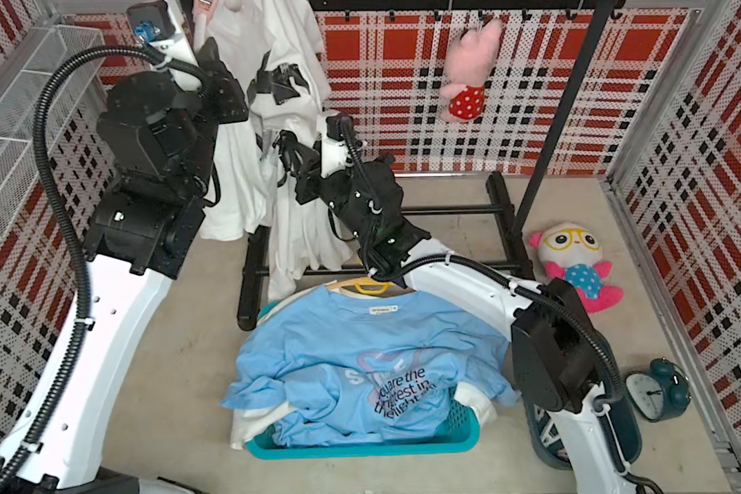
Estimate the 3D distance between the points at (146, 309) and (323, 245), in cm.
50.8
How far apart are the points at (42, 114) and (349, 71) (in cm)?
70.5
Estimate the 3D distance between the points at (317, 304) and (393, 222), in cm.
26.4
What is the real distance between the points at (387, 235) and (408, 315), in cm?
22.1
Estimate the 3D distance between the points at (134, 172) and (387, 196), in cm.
31.0
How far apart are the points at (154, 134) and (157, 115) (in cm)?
1.9
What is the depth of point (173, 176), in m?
0.44
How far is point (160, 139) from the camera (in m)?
0.42
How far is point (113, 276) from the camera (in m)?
0.43
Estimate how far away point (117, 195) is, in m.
0.47
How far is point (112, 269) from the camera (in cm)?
43.1
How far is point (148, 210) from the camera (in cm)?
44.7
